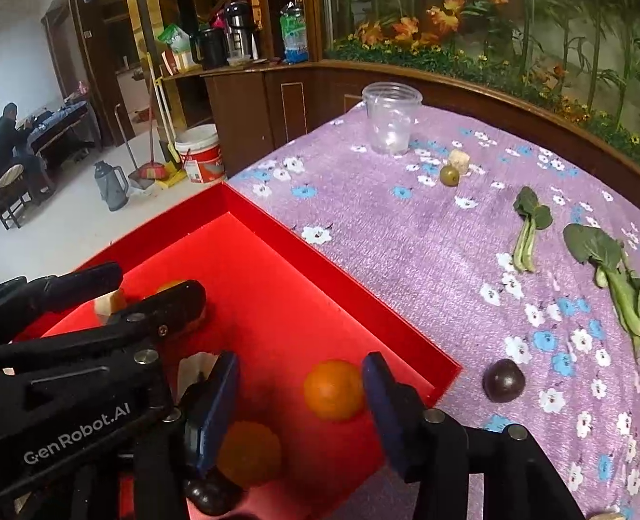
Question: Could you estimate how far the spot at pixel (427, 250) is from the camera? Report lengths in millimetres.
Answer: about 244 millimetres

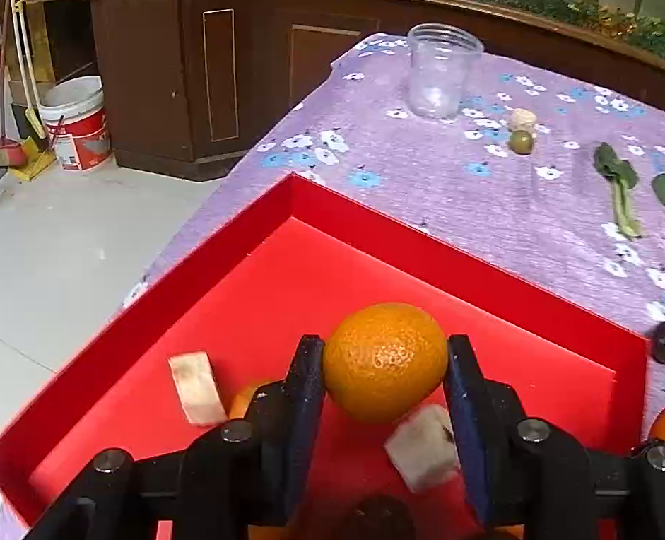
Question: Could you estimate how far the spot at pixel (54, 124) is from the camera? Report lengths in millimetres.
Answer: about 1419 millimetres

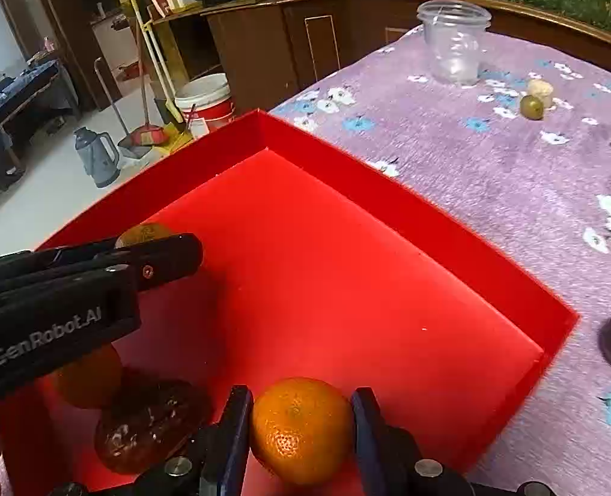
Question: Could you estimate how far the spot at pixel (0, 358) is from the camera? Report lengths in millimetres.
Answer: about 57 millimetres

